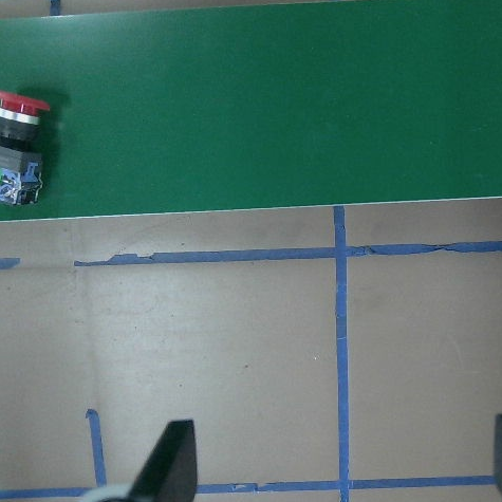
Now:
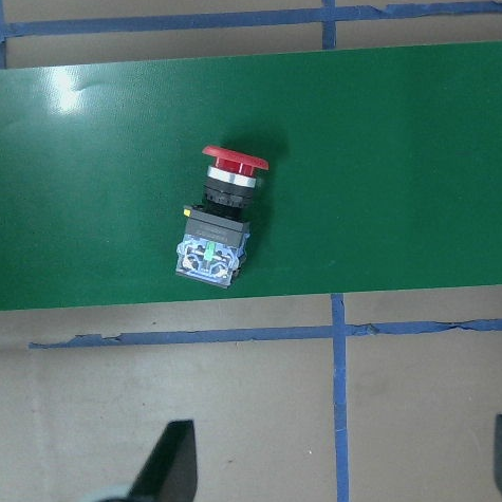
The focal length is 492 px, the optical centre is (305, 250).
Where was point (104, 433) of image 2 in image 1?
[137, 341]
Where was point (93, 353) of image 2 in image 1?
[130, 270]
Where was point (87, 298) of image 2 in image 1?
[133, 207]
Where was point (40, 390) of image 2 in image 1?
[83, 303]
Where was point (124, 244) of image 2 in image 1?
[164, 162]
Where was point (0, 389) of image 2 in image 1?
[48, 302]
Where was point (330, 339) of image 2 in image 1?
[333, 259]
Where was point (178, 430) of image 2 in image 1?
on the gripper
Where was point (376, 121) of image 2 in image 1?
[373, 60]
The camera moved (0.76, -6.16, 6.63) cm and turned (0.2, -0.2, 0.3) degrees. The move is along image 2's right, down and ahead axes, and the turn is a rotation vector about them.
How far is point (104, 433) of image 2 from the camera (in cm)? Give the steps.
Same point in image 1: (137, 341)
Lens distortion: small
Without the rotation = (137, 341) rotated by (-0.2, 0.2, -0.3) degrees = (139, 344)
Parallax in y = 344 - 433 = -89 px
Pixels from centre = 344 - 250 = 94 px
Depth = (focal length · move down - pixels from centre · move ahead) / parallax = (492 · (-6.16) - 94 · 6.63) / (-89) = (-3030.72 - 623.22) / (-89) = -3653.94 / (-89) = 41.1 cm
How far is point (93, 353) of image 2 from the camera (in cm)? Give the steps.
Same point in image 1: (130, 270)
Lens distortion: small
Without the rotation = (130, 270) rotated by (-0.2, 0.2, -0.3) degrees = (132, 273)
Parallax in y = 273 - 353 = -80 px
Pixels from centre = 273 - 250 = 23 px
Depth = (focal length · move down - pixels from centre · move ahead) / parallax = (492 · (-6.16) - 23 · 6.63) / (-80) = (-3030.72 - 152.49) / (-80) = -3183.21 / (-80) = 39.8 cm
